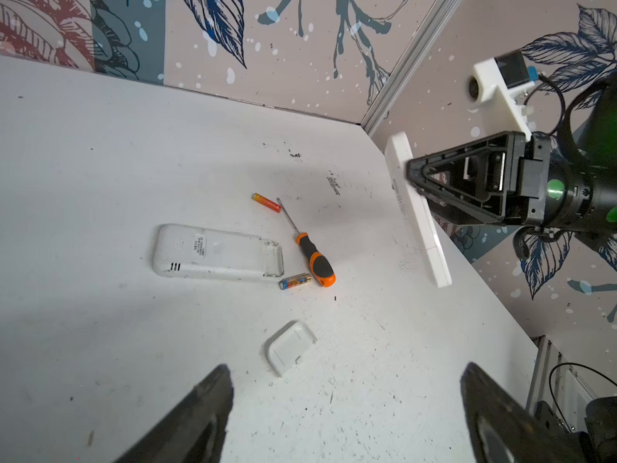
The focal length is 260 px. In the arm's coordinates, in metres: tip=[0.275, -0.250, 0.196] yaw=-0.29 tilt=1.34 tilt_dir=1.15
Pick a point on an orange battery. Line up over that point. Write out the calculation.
Orange battery: pixel (257, 196)
Where the gripper would land: (219, 462)
Error right in the picture ≈ -0.043 m (measured in the arm's xy plane; from this camera angle, the point appears right of the landing spot)
Error up in the picture ≈ 0.273 m
Picture right, in the arm's axes = (cos(yaw), sin(yaw)) = (cos(-0.29), sin(-0.29)) = (0.958, -0.286)
Picture up, in the arm's axes = (-sin(yaw), cos(yaw)) = (0.286, 0.958)
Move = error right · picture right + error up · picture up = -0.043 · (0.958, -0.286) + 0.273 · (0.286, 0.958) = (0.037, 0.274) m
Goal = tip + move = (0.275, -0.250) + (0.037, 0.274) = (0.312, 0.024) m
Distance to move = √(0.037² + 0.274²) = 0.276 m
Lined up to begin with (within 0.02 m)? 0.276 ≥ 0.02, so no
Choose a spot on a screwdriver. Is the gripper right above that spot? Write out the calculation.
Screwdriver: pixel (321, 271)
Where the gripper would land: (219, 462)
Error right in the picture ≈ 0.062 m
Error up in the picture ≈ 0.182 m
Picture right, in the arm's axes = (cos(yaw), sin(yaw)) = (cos(-0.29), sin(-0.29)) = (0.958, -0.286)
Picture up, in the arm's axes = (-sin(yaw), cos(yaw)) = (0.286, 0.958)
Move = error right · picture right + error up · picture up = 0.062 · (0.958, -0.286) + 0.182 · (0.286, 0.958) = (0.111, 0.157) m
Goal = tip + move = (0.275, -0.250) + (0.111, 0.157) = (0.386, -0.093) m
Distance to move = √(0.111² + 0.157²) = 0.192 m
Lined up (within 0.02 m)? 0.192 ≥ 0.02, so no
